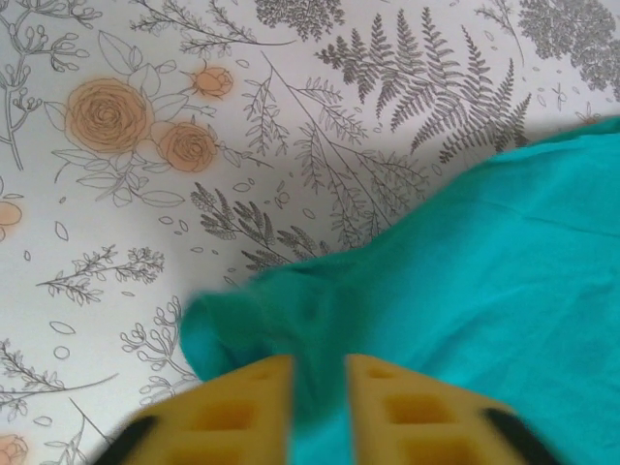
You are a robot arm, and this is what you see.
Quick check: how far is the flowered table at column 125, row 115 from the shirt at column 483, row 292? 22.0 cm
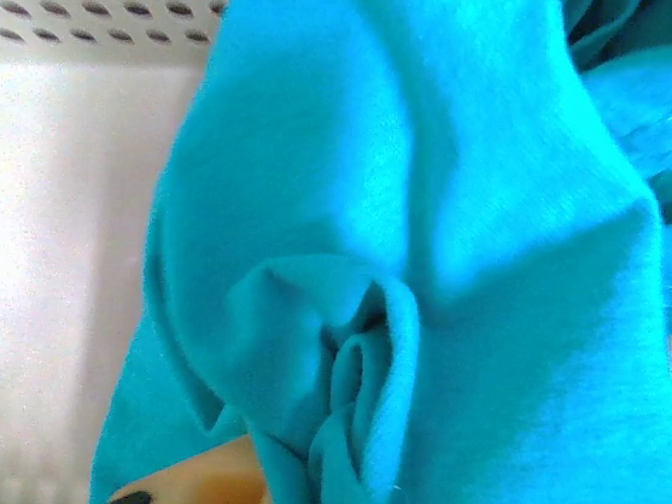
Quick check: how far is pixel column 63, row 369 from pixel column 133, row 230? 6.3 cm
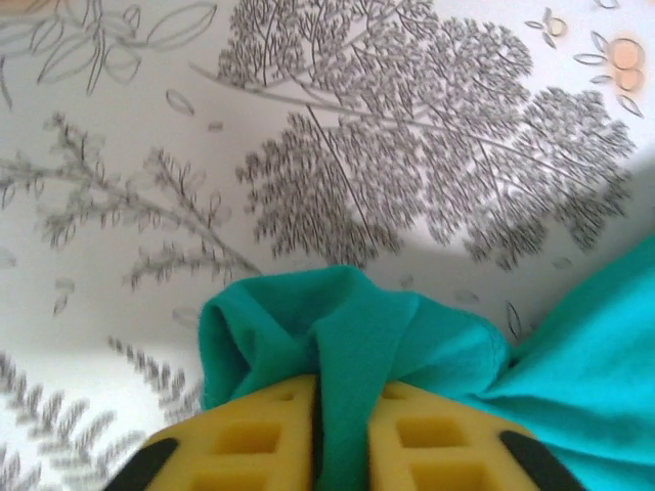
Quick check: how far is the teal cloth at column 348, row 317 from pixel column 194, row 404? 5.7 cm
